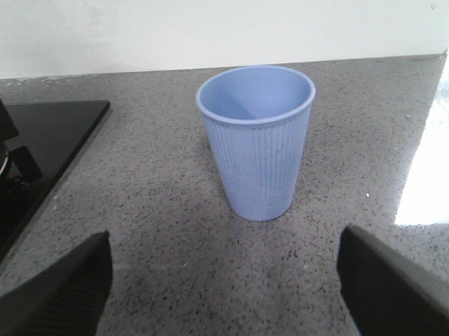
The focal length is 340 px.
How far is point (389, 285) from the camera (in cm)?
8.5
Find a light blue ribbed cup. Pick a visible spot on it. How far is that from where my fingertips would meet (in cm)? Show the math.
Where the fingertips would meet: pixel (229, 253), depth ~ 11.7 cm
Light blue ribbed cup: pixel (255, 108), depth ~ 28.7 cm
Forward = object depth - fingertip depth = 28.7 - 11.7 = 17.0 cm
Right of the fingertips ~ 2.3 cm
Down from the fingertips ~ -7.6 cm
Straight-line distance = sqrt(forward**2 + right**2 + down**2) = sqrt(17.0**2 + 2.3**2 + (-7.6)**2) = 18.8 cm
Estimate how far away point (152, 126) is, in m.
0.42
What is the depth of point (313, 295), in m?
0.23
